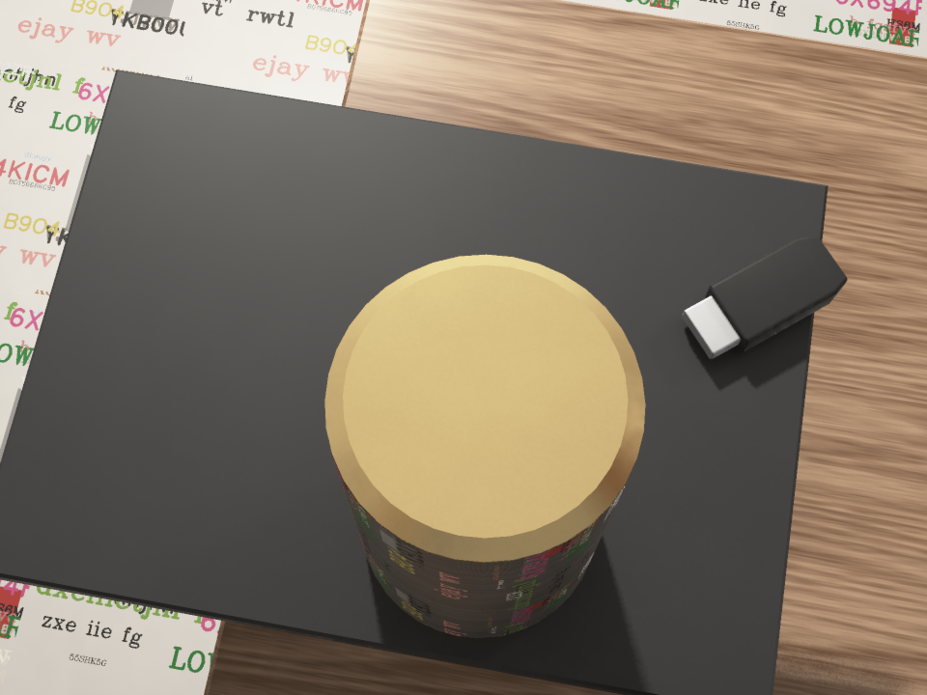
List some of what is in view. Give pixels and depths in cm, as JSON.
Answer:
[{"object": "can", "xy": [483, 438], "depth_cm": 28.8}]

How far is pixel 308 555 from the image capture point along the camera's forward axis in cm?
40.3

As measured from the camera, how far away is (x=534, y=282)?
299 millimetres

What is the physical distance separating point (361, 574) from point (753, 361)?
0.428ft

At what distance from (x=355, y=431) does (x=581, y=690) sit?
26.3 cm

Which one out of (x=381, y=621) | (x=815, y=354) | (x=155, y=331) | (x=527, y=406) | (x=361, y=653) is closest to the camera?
(x=527, y=406)

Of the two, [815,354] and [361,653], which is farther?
[815,354]

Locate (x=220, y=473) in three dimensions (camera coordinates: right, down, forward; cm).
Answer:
(-7.0, 3.6, 41.1)

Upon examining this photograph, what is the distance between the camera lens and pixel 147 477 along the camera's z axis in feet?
1.347

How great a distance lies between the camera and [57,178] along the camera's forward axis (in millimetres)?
1340

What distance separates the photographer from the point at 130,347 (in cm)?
42.3

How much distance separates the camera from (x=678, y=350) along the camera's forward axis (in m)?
0.423

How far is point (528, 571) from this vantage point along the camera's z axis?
0.302 metres

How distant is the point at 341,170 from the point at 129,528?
126 mm

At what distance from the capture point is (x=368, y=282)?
0.430 metres

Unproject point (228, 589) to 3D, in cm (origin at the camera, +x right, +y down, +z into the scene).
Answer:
(-6.6, 6.8, 40.0)

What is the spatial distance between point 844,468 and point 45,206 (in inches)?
38.00
